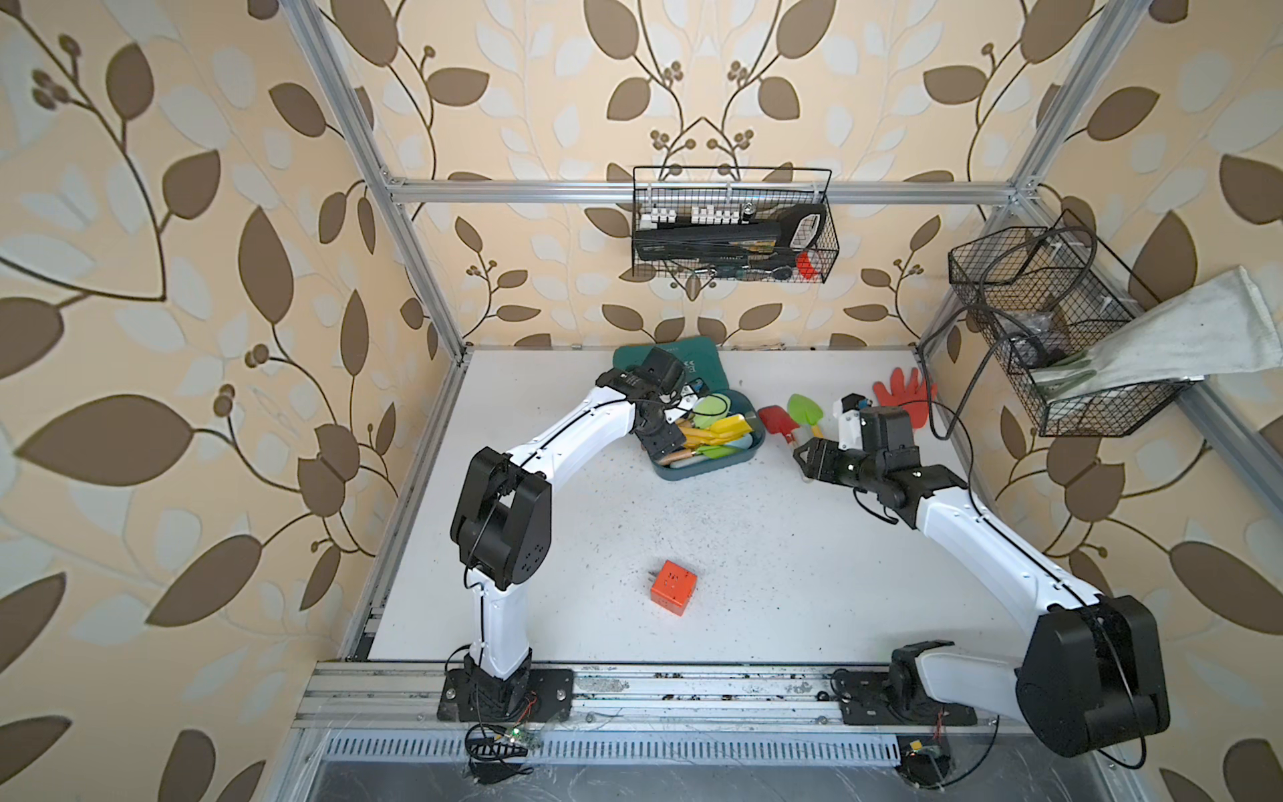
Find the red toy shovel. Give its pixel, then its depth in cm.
(774, 418), 108.8 cm
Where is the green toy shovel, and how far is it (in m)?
(806, 412), 1.080 m
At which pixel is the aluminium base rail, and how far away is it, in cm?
(671, 692), 76.5 cm
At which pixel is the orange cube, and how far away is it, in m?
(673, 587), 0.808 m
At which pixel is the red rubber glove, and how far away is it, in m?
(901, 393), 1.141 m
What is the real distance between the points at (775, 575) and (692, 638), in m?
0.185
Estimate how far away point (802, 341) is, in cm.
124.9
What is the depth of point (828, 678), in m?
0.781
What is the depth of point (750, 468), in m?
1.019
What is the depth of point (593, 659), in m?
0.799
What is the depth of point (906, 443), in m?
0.659
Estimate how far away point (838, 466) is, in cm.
75.8
